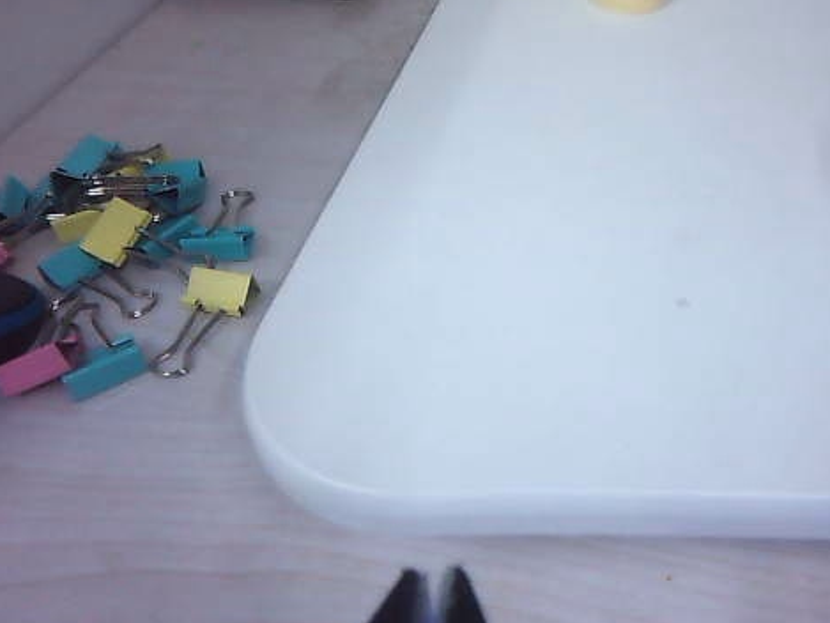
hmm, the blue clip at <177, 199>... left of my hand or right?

left

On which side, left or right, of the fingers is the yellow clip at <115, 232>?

left

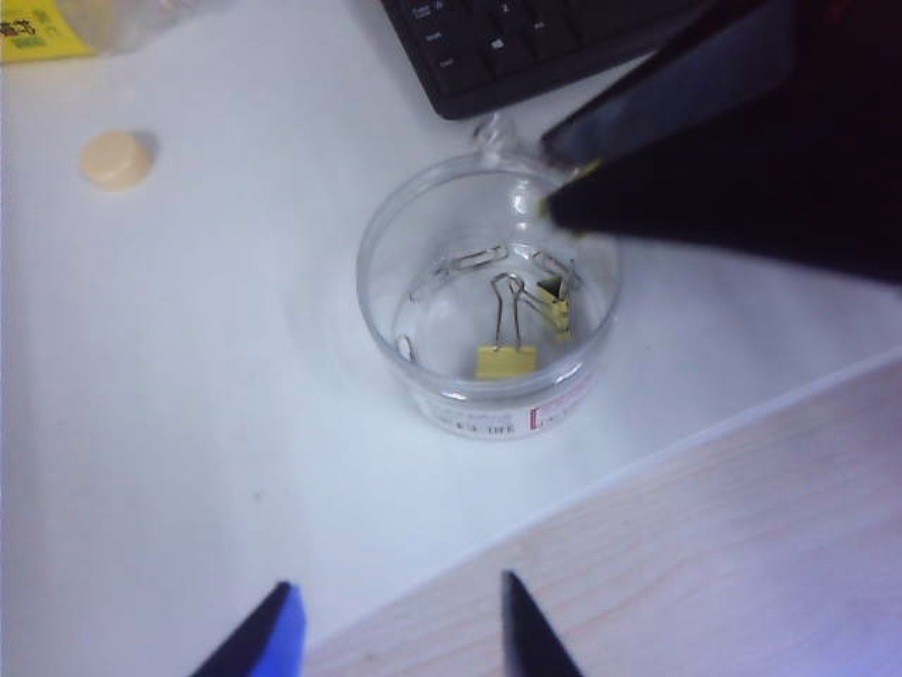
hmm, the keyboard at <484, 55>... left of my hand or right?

right

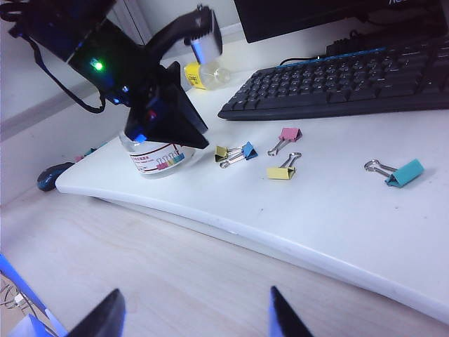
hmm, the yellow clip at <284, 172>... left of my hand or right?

right

